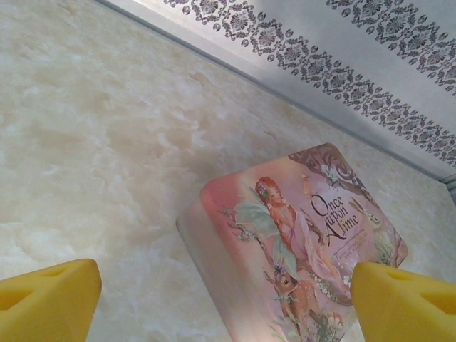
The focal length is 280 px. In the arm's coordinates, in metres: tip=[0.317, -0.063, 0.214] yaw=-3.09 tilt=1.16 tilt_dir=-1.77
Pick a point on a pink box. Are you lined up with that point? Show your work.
Pink box: pixel (278, 231)
Spot straight below the gripper: (105, 336)
Offset right in the image ≈ 0.122 m
Offset up in the image ≈ 0.089 m
Image right, in the arm's axes = (cos(yaw), sin(yaw)) = (cos(-3.09), sin(-3.09)) = (-0.999, -0.052)
Image up, in the arm's axes = (-sin(yaw), cos(yaw)) = (0.052, -0.999)
Move = offset right * image right + offset up * image up = 0.122 * (-0.999, -0.052) + 0.089 * (0.052, -0.999) = (-0.117, -0.095) m
Goal = tip + move = (0.317, -0.063) + (-0.117, -0.095) = (0.200, -0.158) m
Length of the move = sqrt((-0.117)^2 + (-0.095)^2) = 0.151 m
Lined up (within 0.02 m)? 0.151 >= 0.02, so no
